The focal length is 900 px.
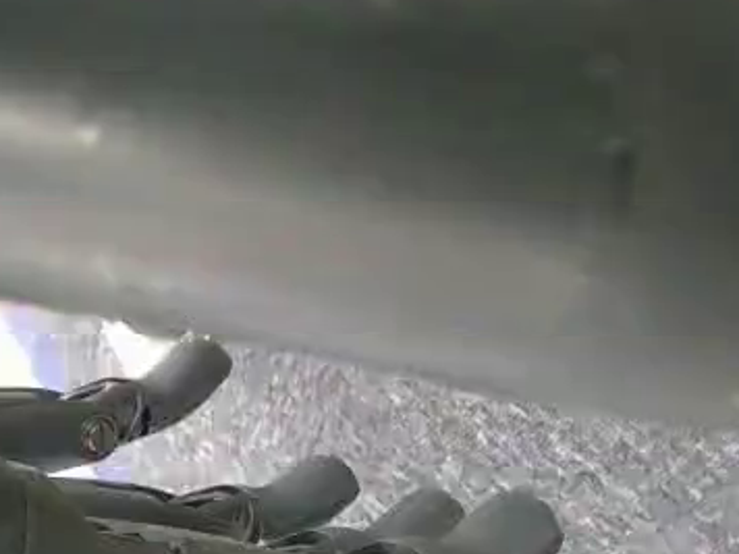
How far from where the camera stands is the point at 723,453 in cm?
66.7

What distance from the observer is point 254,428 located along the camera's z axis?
1135 millimetres

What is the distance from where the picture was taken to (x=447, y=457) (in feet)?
2.901

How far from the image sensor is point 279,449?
1.098 meters

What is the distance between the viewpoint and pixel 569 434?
2.528 ft

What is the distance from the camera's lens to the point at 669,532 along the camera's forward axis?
70.4cm

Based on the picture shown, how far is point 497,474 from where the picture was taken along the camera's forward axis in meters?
0.836

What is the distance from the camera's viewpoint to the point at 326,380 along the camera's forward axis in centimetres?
101.5
